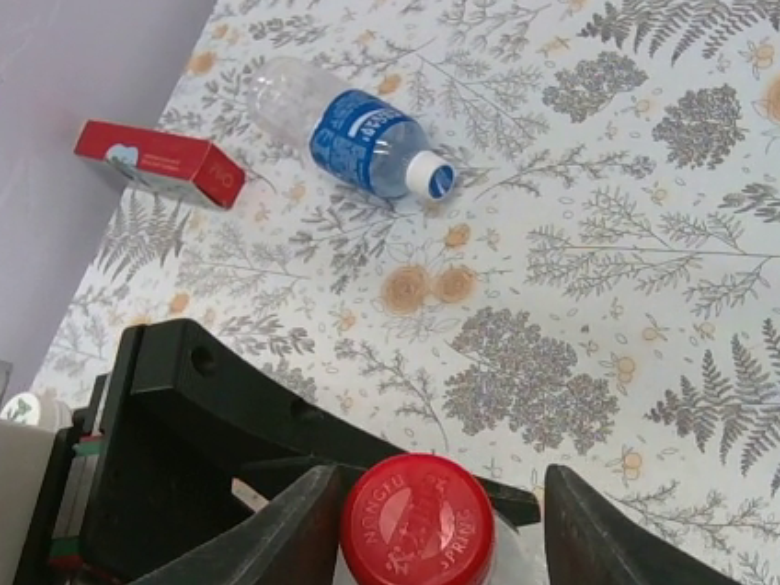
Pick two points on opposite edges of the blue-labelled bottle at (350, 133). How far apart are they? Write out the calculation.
Physical span ≈ 6.6 cm
Edges: (328, 172), (373, 96)
Apparent span = √((373 - 328)² + (172 - 96)²) = 88 px
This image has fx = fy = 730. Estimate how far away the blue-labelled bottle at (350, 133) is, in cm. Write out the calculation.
Depth = focal length · physical span / apparent span = 730 · 6.6 / 88 = 54.8 cm
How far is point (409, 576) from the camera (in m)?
0.137
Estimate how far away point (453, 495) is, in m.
0.143
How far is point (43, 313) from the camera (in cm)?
73.3
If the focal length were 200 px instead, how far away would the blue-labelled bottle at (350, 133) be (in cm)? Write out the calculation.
Depth = focal length · physical span / apparent span = 200 · 6.6 / 88 = 15.0 cm
